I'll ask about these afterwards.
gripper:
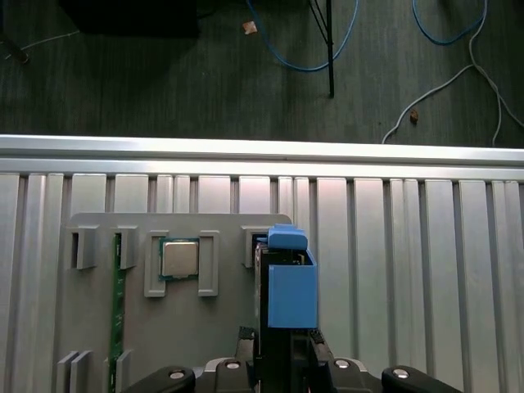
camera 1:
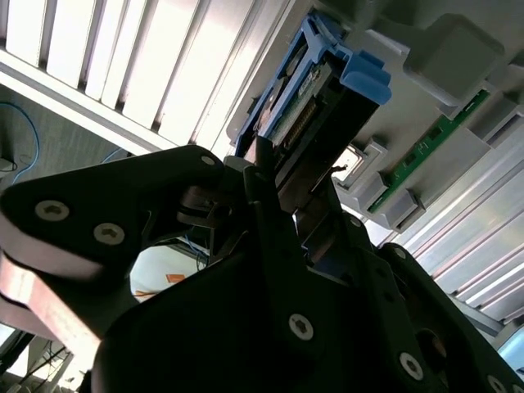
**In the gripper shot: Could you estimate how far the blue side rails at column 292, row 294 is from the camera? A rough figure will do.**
The distance between the lens and the blue side rails at column 292, row 294 is 13 cm.

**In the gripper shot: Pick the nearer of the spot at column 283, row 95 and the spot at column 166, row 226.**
The spot at column 283, row 95 and the spot at column 166, row 226 differ in depth, and the closer of them is the spot at column 166, row 226.

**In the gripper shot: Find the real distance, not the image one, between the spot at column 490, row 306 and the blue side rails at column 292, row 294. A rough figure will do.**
The distance from the spot at column 490, row 306 to the blue side rails at column 292, row 294 is 32 cm.

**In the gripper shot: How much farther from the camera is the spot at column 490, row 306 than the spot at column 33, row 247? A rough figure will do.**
Along the optical axis, the spot at column 490, row 306 is offset behind the spot at column 33, row 247 by 4 cm.

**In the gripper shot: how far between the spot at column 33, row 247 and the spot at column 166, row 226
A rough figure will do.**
Straight-line distance, the spot at column 33, row 247 to the spot at column 166, row 226: 12 cm.

